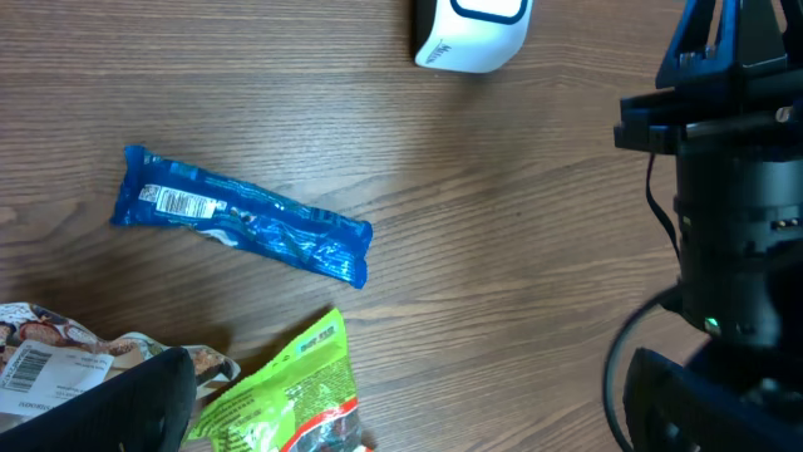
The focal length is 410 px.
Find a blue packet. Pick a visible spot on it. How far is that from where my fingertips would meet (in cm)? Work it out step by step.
Where the fingertips would meet: pixel (399, 370), depth ≈ 9.5 cm
Blue packet: pixel (177, 195), depth ≈ 28.6 cm
Ahead = object depth − fingertip depth = 28.6 − 9.5 = 19.1 cm
Right of the fingertips ≈ -15.9 cm
Down from the fingertips ≈ -5.6 cm
Distance = √(ahead² + right² + down²) = √(19.1² + (-15.9)² + (-5.6)²) = 25.5 cm
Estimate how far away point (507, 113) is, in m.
0.420
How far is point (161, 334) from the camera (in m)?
0.316
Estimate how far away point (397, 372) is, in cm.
39.0
